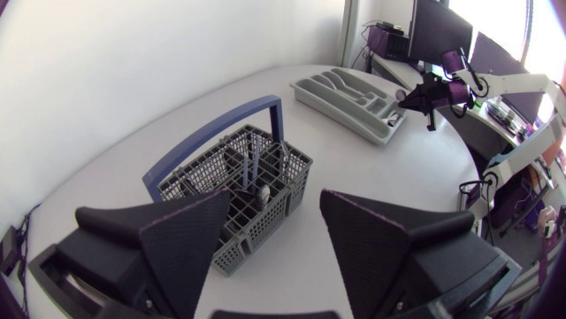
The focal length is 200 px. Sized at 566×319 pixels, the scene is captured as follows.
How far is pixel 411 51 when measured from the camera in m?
0.928

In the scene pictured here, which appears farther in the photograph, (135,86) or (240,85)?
(240,85)

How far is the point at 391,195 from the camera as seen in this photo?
39.0 cm

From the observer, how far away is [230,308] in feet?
0.763

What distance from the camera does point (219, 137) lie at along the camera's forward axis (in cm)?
52.6

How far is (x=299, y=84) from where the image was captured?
66.6cm

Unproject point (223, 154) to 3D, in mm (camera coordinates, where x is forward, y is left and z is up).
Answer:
(324, 85, -17)

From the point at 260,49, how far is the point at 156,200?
79.7 cm

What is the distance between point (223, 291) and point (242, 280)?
0.130 feet

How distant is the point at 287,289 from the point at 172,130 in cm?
51.8

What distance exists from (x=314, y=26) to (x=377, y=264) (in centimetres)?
119.4

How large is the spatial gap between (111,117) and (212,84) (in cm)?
40.0

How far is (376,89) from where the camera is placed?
2.217 ft

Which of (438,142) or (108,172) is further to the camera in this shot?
(438,142)

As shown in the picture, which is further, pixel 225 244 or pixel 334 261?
pixel 334 261

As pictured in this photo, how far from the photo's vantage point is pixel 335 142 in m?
0.518

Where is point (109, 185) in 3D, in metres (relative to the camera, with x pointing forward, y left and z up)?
(0.389, 0.437, -0.108)

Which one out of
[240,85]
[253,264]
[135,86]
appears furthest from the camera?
[240,85]

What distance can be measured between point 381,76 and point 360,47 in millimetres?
386

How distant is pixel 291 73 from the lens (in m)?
0.844

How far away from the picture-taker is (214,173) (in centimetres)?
30.9

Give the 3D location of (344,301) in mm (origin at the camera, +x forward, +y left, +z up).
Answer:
(238, -114, -256)

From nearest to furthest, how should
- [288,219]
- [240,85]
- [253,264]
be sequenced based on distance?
[253,264] → [288,219] → [240,85]
